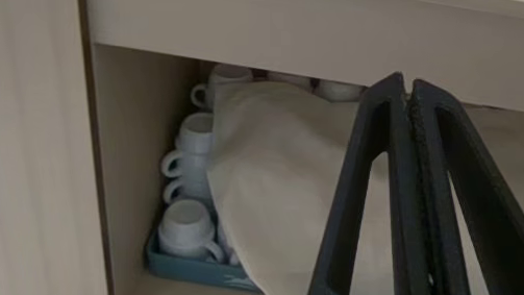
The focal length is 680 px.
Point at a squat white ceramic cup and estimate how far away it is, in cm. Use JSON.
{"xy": [184, 226], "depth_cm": 88.8}
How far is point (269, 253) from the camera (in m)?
0.85
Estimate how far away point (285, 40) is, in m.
0.60
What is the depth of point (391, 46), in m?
0.60
